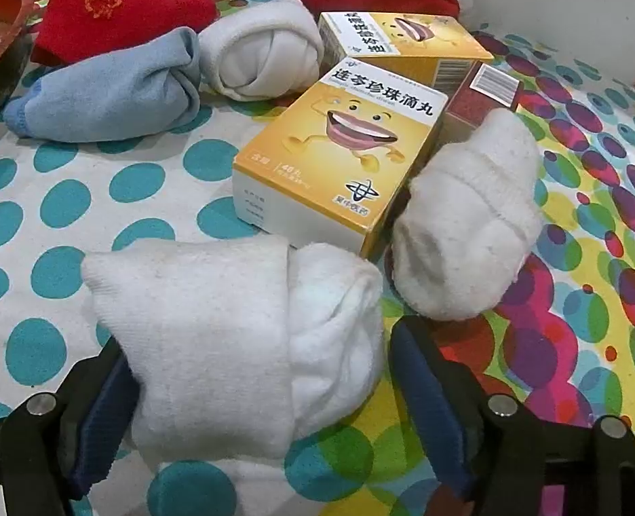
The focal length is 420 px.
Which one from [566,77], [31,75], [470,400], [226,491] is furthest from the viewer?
[566,77]

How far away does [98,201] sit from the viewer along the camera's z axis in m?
0.15

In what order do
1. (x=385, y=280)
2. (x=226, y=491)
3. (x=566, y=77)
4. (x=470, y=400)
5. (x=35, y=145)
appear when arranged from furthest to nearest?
(x=566, y=77), (x=35, y=145), (x=385, y=280), (x=226, y=491), (x=470, y=400)

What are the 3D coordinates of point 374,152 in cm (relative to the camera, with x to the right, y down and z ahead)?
(2.0, -3.5, 13.7)

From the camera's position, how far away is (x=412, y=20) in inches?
7.88

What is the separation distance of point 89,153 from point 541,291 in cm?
20.1

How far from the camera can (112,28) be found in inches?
7.10

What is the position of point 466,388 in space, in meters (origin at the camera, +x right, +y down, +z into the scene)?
(0.033, 0.029, 0.085)

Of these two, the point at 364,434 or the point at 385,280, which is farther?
the point at 385,280

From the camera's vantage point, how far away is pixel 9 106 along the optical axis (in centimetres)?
15.1

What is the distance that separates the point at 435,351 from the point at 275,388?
39 mm

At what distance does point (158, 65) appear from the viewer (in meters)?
0.14

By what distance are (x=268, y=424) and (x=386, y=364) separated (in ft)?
0.15

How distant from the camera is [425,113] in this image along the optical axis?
15.2 cm

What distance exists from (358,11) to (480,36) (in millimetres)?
109

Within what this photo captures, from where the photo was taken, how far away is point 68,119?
5.90 inches

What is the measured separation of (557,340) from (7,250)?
0.701 ft

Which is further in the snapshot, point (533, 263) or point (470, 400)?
point (533, 263)

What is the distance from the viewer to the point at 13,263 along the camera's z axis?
13.1 cm

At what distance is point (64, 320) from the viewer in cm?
12.2

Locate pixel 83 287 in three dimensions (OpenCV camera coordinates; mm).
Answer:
(-81, 12, 130)

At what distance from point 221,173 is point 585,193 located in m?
0.18
